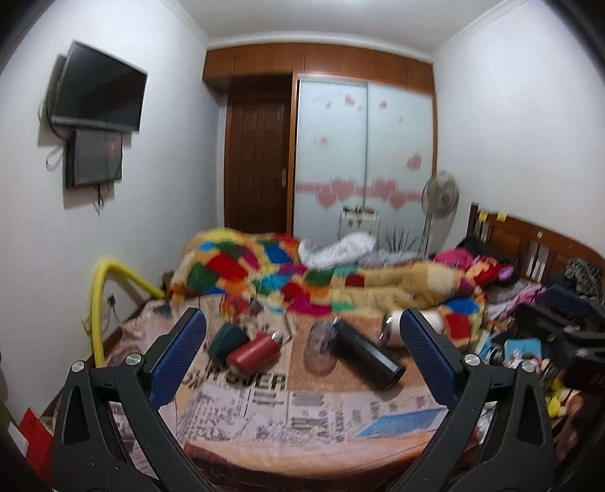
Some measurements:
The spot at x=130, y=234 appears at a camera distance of 125 centimeters.
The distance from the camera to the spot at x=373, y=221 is 199 centimeters.
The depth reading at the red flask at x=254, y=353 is 42 centimeters.
